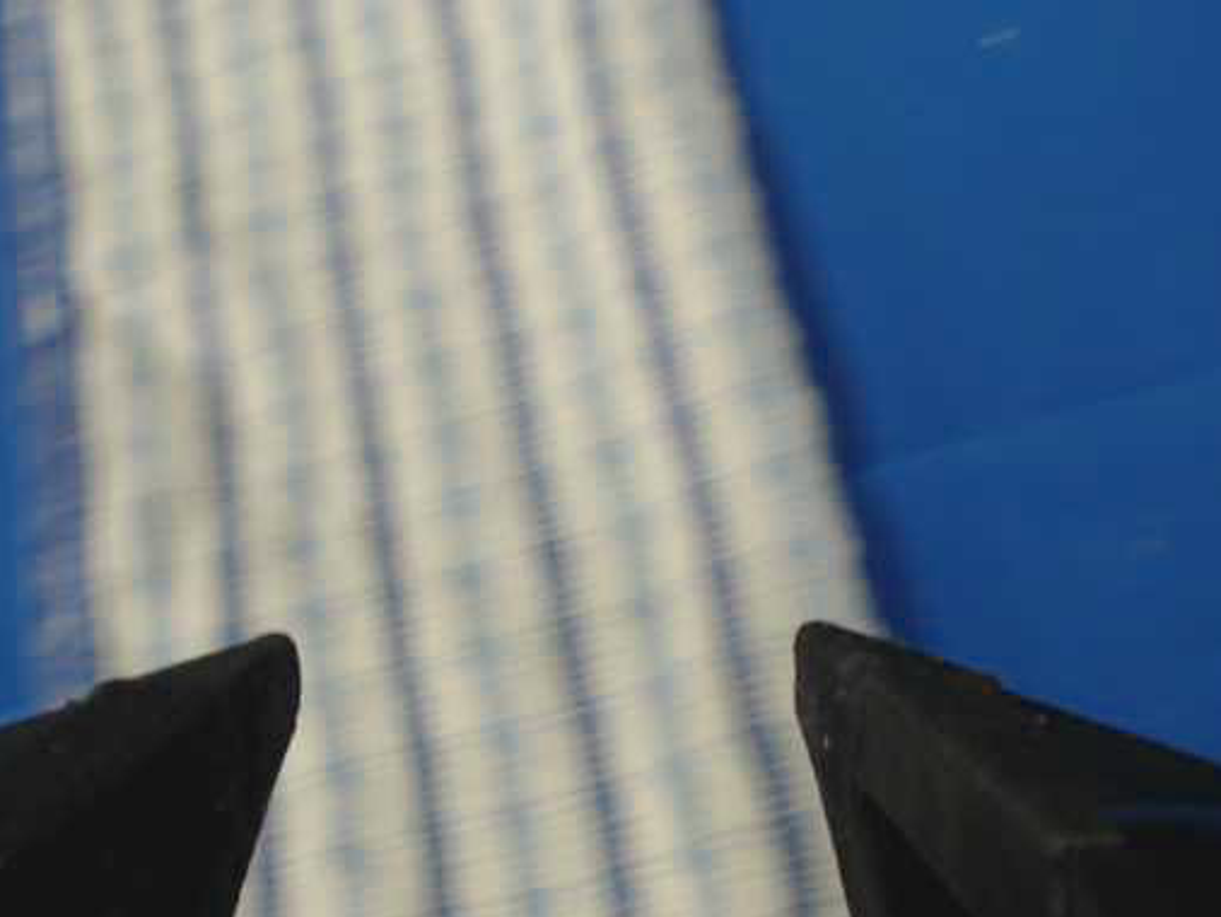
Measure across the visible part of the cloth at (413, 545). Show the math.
Actual span ≈ 13.6 cm
Endpoints: (30, 564), (850, 524)
Span in the image = √((850 - 30)² + (564 - 524)²) = 821 px
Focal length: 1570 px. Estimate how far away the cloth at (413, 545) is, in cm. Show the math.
Distance from the camera = focal length × actual span / span in the image = 1570 × 13.6 / 821 = 26.0 cm
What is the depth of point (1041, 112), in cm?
25.3
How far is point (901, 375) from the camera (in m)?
0.243
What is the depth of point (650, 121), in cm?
26.7
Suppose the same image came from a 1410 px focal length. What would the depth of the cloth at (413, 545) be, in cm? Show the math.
Distance from the camera = focal length × actual span / span in the image = 1410 × 13.6 / 821 = 23.4 cm
